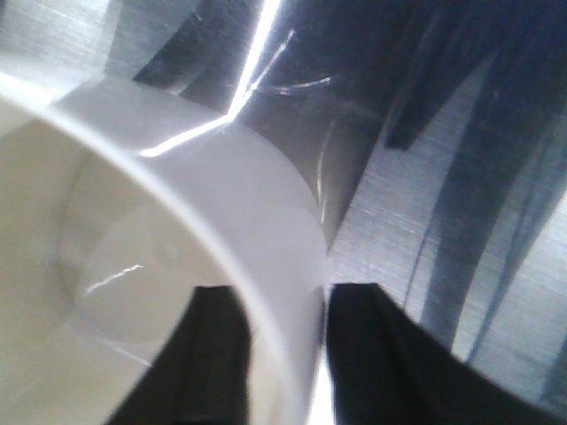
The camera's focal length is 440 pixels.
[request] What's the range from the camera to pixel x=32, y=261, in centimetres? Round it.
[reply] I'd say 19 centimetres.
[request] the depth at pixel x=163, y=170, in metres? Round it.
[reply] About 0.07 metres.
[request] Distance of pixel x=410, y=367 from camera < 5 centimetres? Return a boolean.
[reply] false
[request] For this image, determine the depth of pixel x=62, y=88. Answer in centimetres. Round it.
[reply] Around 17 centimetres.
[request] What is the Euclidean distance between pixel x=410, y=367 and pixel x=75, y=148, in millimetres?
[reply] The distance is about 138 millimetres.
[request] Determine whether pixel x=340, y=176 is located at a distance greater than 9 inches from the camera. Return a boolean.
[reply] false
